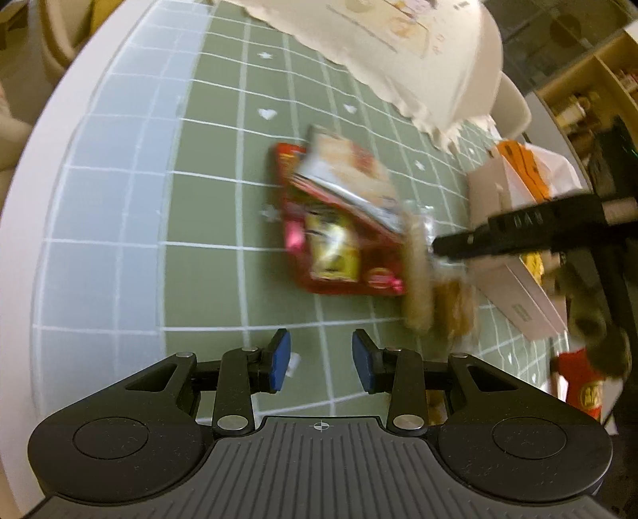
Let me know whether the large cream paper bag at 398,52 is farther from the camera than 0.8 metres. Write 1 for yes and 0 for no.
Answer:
0
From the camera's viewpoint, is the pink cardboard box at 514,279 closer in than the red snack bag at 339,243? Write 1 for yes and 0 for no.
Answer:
0
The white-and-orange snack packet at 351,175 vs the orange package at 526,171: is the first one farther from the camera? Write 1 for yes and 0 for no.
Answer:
0
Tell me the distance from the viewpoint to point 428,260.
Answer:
Roughly 0.216 metres from the viewpoint.
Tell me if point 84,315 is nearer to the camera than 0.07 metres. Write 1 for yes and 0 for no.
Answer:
0
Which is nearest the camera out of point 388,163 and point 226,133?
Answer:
Point 226,133 is nearer the lens.
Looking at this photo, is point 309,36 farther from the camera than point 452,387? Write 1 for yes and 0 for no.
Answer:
1
